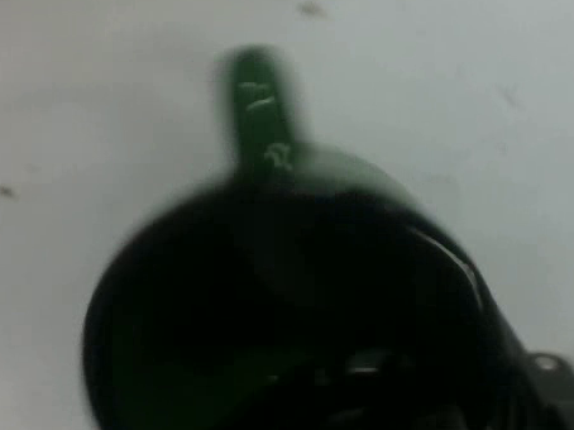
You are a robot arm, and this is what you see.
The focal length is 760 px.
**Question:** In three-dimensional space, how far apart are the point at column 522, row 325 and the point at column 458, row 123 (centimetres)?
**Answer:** 6.5

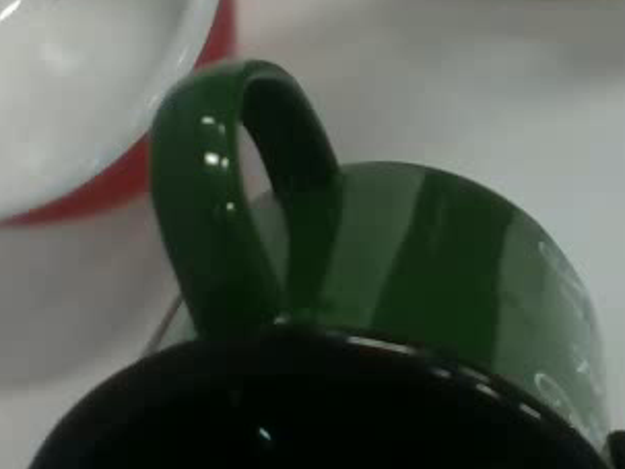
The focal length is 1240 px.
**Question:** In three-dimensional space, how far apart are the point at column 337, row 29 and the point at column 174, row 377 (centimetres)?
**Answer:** 28.5

